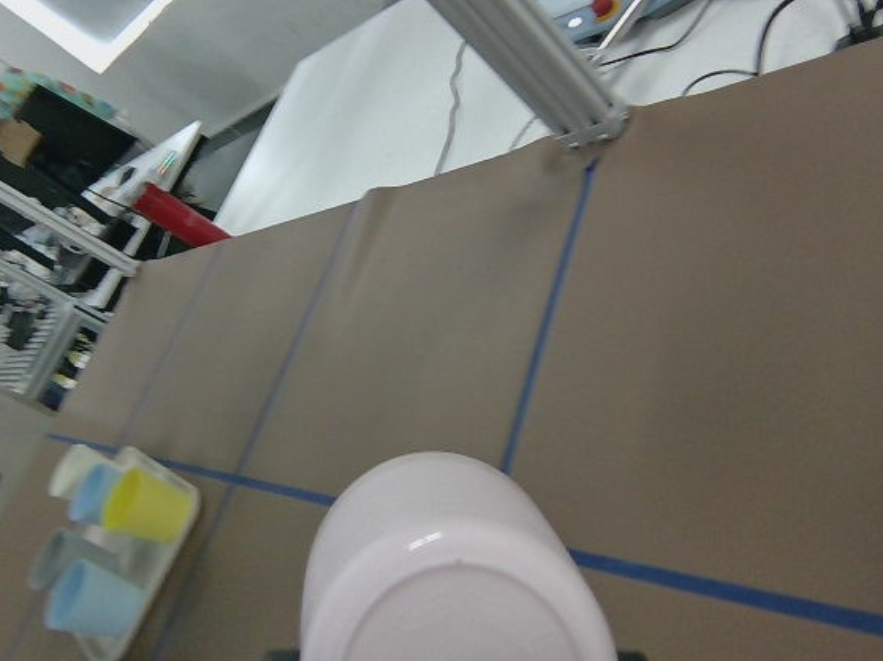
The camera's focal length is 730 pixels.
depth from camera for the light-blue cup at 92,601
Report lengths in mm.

It's roughly 823 mm from the lens.

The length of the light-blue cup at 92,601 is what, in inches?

It's 3.8 in long.

